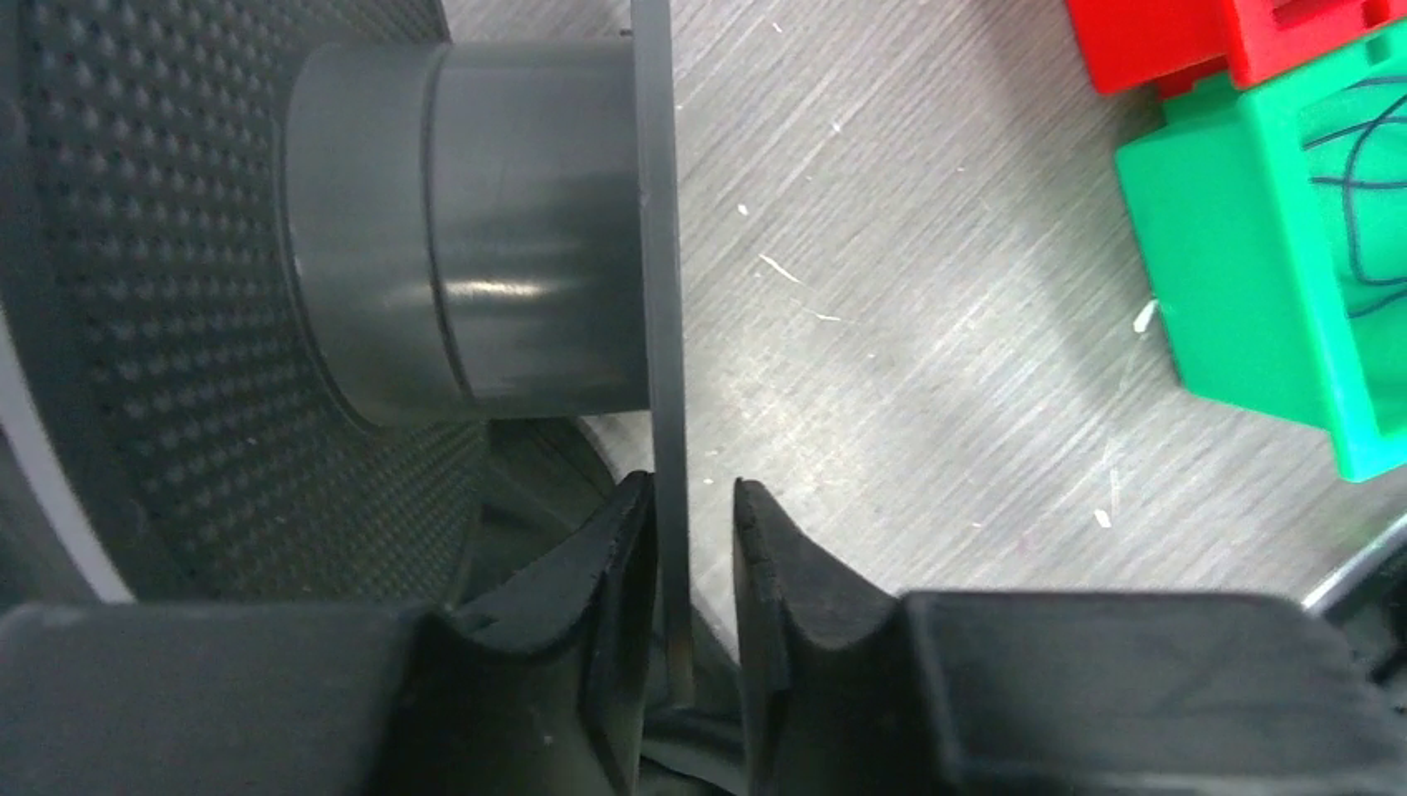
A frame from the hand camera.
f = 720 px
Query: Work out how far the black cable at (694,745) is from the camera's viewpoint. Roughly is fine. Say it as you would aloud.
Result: Twenty-five centimetres.
